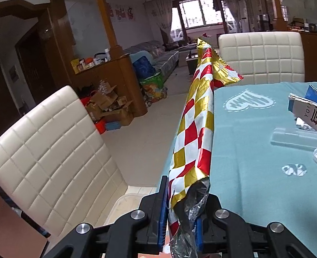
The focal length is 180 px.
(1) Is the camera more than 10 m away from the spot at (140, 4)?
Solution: No.
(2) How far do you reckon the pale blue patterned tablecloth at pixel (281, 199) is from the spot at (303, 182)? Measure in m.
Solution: 0.06 m.
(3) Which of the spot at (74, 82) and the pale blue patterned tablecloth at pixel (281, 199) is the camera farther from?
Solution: The spot at (74, 82).
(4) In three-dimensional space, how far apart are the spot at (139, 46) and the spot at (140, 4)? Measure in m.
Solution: 1.82 m.
